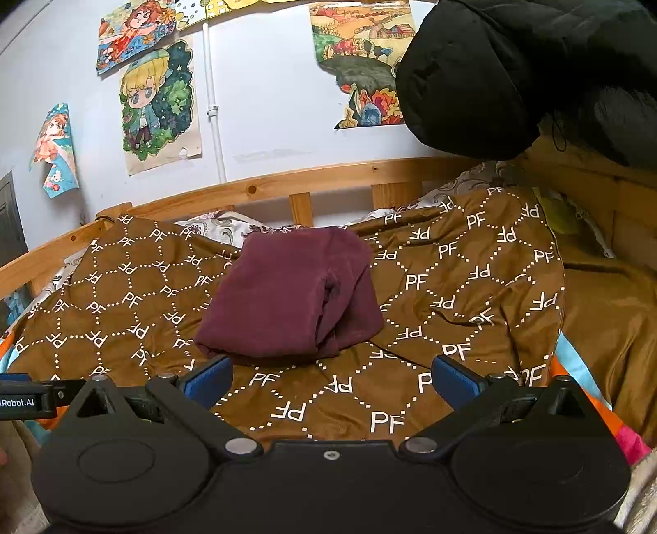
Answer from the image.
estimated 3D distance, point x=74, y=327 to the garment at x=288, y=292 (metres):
0.353
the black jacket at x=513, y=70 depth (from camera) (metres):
0.302
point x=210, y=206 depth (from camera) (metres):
0.702
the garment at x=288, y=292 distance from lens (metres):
0.373
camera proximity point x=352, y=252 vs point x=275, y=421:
point x=275, y=421
